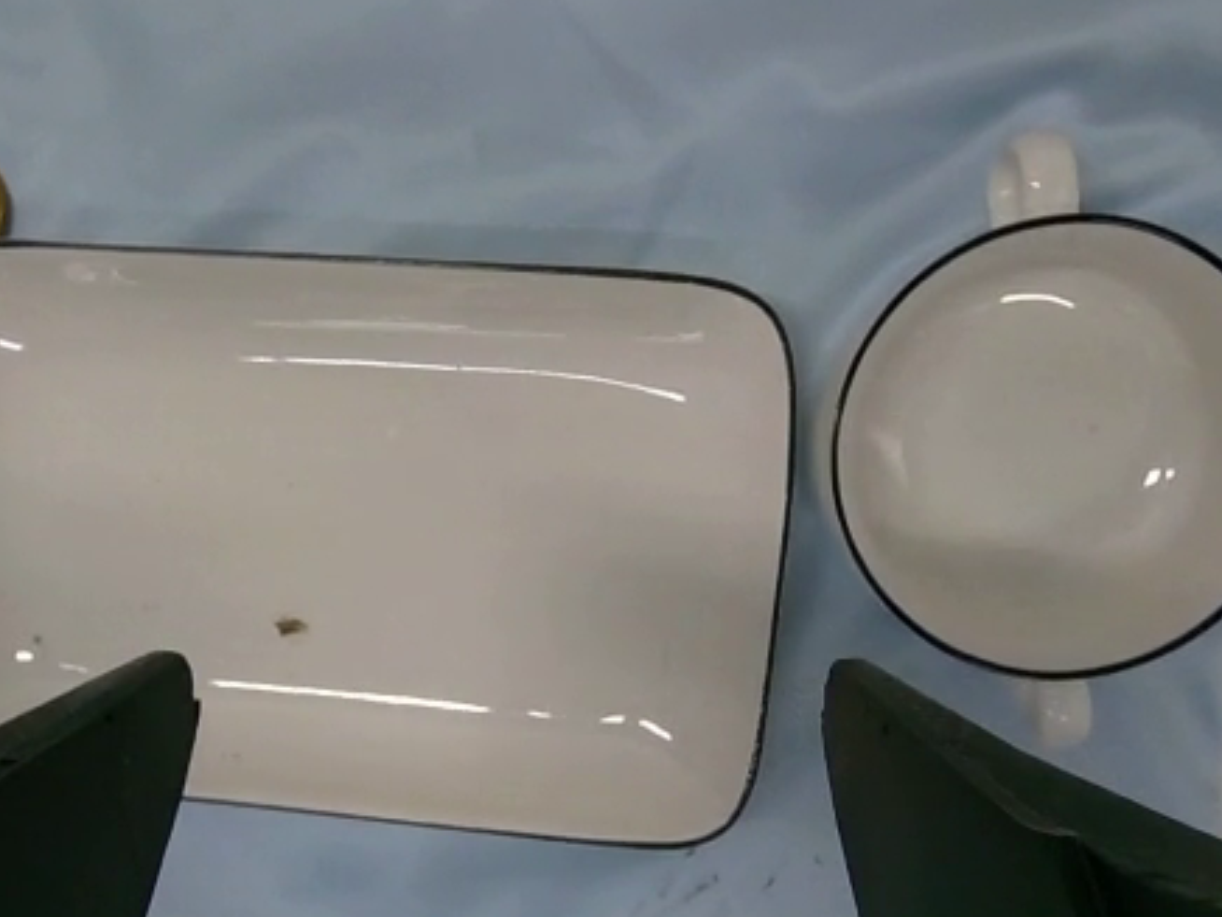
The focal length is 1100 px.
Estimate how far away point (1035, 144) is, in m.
0.25
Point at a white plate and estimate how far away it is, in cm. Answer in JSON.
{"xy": [444, 520], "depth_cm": 30.9}
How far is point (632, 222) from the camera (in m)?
0.30
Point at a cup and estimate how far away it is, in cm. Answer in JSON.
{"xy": [1066, 430], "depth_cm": 29.2}
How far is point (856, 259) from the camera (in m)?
0.30
